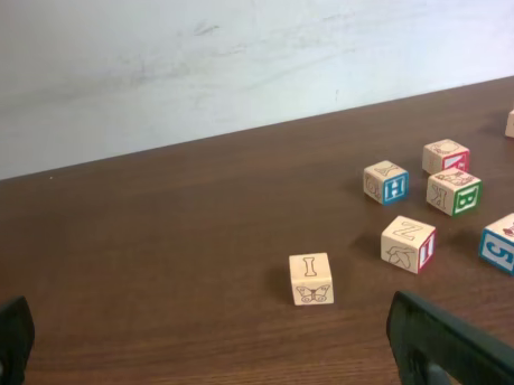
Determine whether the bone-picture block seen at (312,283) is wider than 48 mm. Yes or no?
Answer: no
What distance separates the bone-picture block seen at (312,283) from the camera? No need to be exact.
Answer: That's 273 mm.
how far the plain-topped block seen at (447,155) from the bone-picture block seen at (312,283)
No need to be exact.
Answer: About 218 mm apart.
